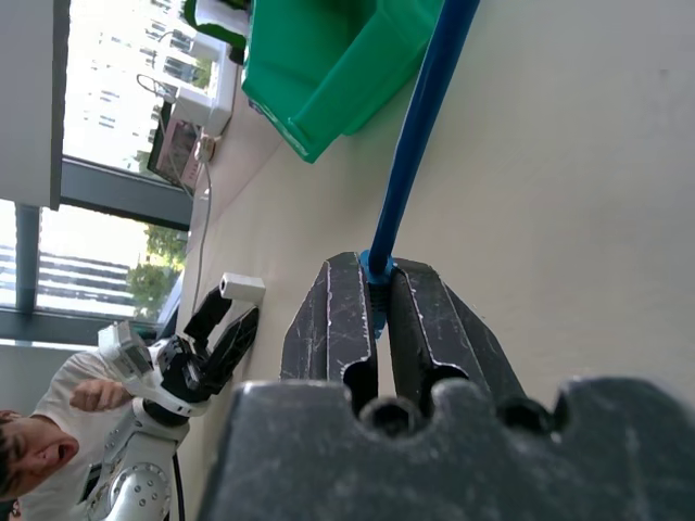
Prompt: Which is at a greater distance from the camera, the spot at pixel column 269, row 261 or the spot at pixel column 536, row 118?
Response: The spot at pixel column 269, row 261.

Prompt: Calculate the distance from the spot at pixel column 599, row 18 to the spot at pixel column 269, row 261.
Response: 0.295 m.

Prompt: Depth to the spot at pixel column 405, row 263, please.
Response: 0.091 m.

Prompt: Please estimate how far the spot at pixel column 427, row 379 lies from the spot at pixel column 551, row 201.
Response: 0.113 m.

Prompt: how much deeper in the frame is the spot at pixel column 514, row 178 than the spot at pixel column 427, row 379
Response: 0.104 m.

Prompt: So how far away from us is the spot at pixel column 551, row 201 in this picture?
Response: 0.150 m.

